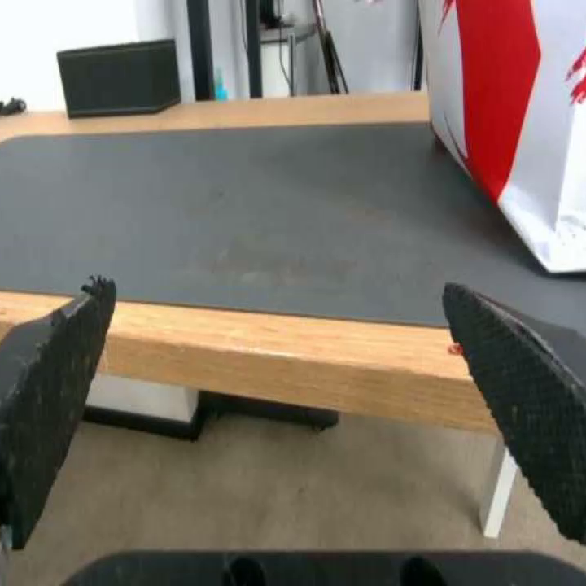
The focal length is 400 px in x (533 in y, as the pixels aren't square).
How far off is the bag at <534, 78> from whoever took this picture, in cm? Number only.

21.2

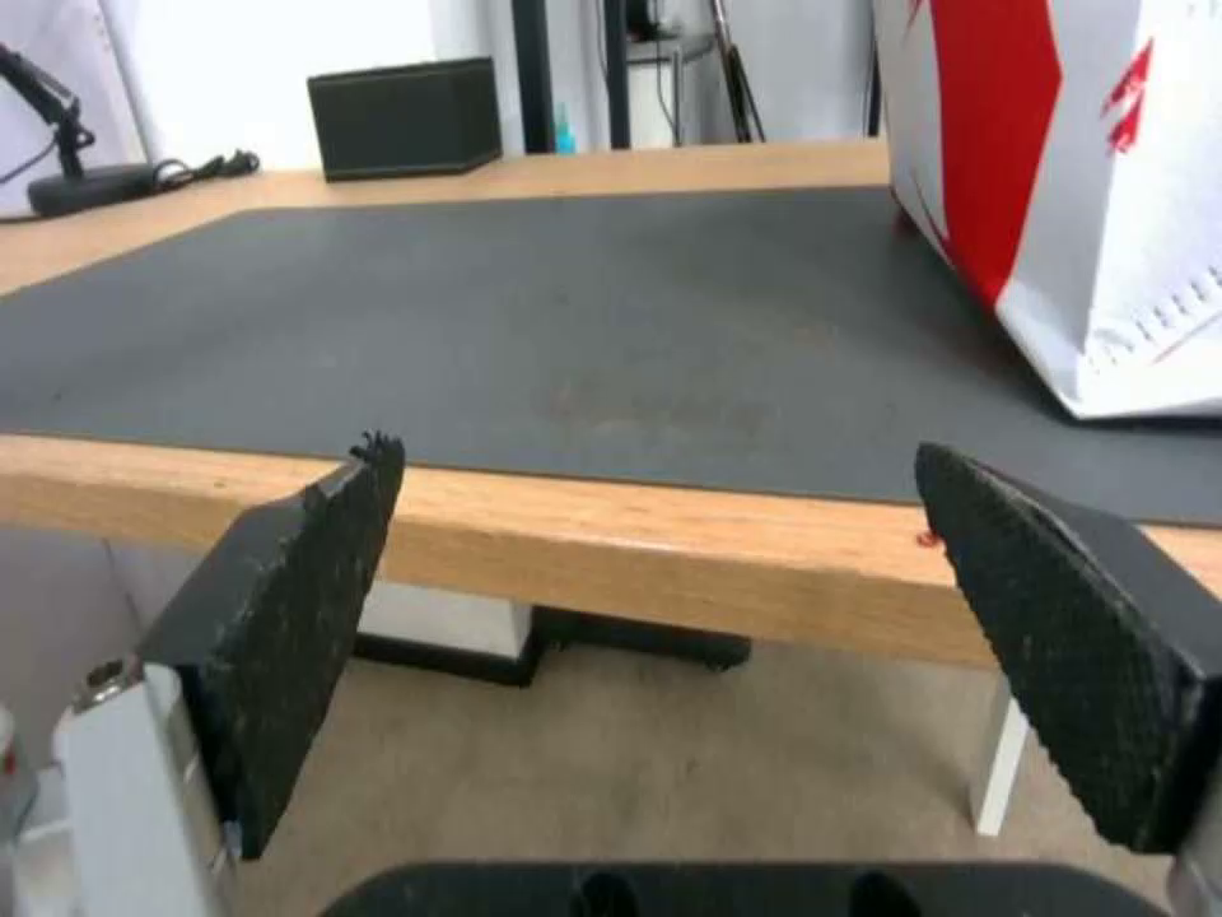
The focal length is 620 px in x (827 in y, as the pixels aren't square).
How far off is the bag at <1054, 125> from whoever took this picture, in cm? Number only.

21.2

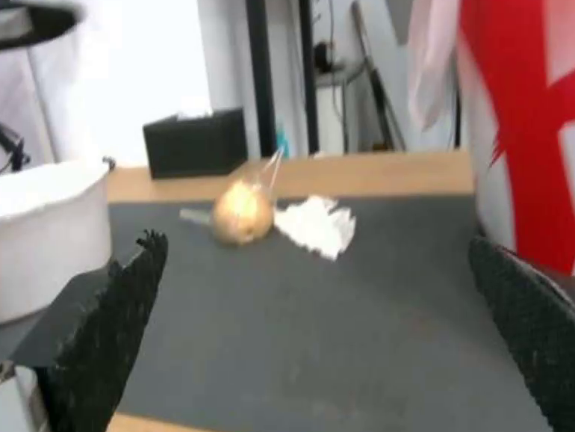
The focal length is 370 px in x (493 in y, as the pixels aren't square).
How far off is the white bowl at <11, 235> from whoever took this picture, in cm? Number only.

36.7

